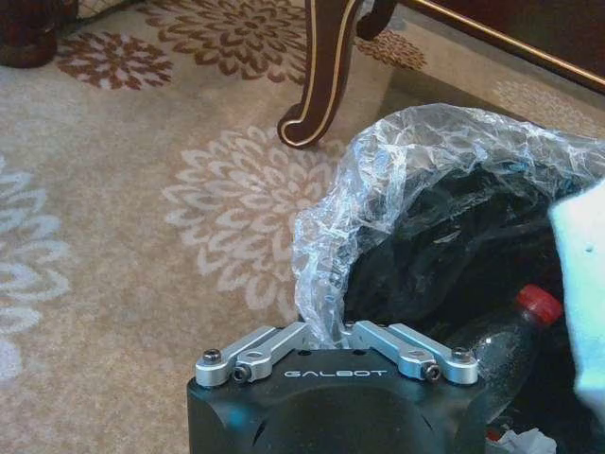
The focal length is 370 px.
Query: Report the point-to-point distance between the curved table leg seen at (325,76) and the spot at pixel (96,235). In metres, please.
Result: 0.443
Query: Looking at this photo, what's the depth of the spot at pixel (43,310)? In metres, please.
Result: 0.430
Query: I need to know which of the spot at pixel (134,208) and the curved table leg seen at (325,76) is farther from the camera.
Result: curved table leg seen at (325,76)
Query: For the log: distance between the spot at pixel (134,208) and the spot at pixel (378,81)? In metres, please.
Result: 0.794
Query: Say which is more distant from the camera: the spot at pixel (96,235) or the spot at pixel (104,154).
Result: spot at pixel (104,154)
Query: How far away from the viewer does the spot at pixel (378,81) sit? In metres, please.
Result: 1.065
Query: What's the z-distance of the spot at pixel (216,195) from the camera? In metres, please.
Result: 0.619
